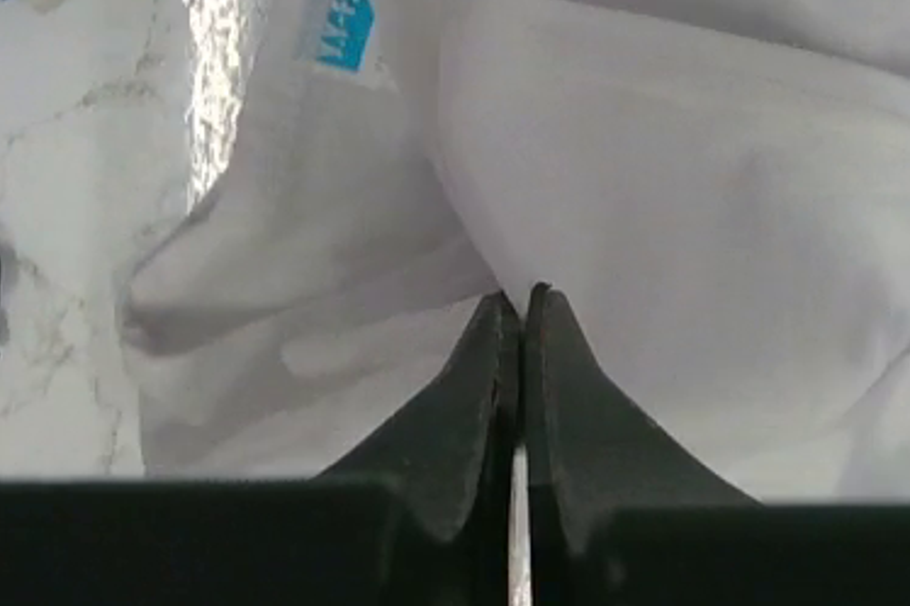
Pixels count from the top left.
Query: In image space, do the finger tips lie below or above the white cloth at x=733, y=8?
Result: below
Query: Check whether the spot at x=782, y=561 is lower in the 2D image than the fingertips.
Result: yes
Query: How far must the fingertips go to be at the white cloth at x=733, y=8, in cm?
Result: around 10.0 centimetres
